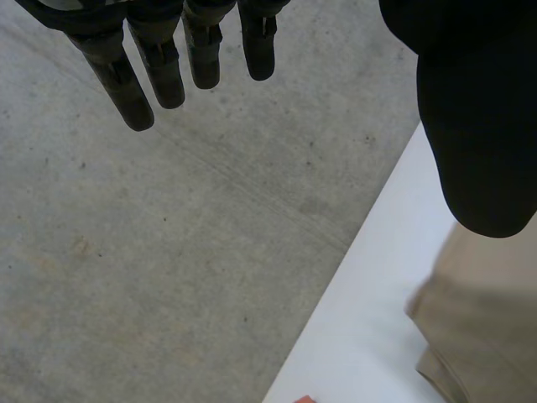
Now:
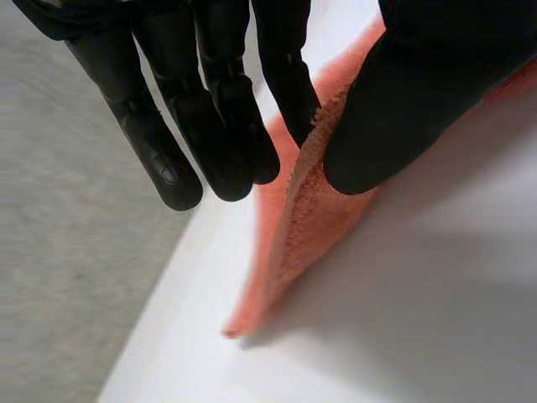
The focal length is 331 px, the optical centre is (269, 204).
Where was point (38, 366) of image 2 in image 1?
[216, 382]
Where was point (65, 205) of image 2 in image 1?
[238, 262]
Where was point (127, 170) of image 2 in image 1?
[283, 234]
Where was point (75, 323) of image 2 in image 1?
[241, 355]
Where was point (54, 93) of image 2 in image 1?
[234, 174]
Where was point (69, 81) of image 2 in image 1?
[244, 163]
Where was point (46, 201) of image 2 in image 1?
[226, 259]
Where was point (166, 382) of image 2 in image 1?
out of view
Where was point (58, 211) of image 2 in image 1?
[233, 267]
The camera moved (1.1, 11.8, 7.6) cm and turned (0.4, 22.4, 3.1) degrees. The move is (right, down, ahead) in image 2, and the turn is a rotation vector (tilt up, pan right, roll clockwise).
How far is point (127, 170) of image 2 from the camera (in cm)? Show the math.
Match in image 1: (283, 234)
Lens distortion: small
With the camera's turn undone = (283, 234) rotated by (-0.4, -22.4, -3.1) degrees = (151, 241)
Disparity in y = 241 - 170 = 71 px
Pixels from centre = 241 - 204 = 37 px
Depth = (focal length × move down - pixels from centre × move ahead) / disparity = (331 × 11.8 - 37 × 7.6) / 71 = (3905.8 - 281.2) / 71 = 3624.6 / 71 = 51.1 cm
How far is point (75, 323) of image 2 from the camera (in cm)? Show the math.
Match in image 1: (241, 355)
Lens distortion: small
With the camera's turn undone = (241, 355) rotated by (-0.4, -22.4, -3.1) degrees = (108, 381)
Disparity in y = 381 - 323 = 58 px
Pixels from centre = 381 - 204 = 177 px
Depth = (focal length × move down - pixels from centre × move ahead) / disparity = (331 × 11.8 - 177 × 7.6) / 58 = (3905.8 - 1345.2) / 58 = 2560.6 / 58 = 44.1 cm
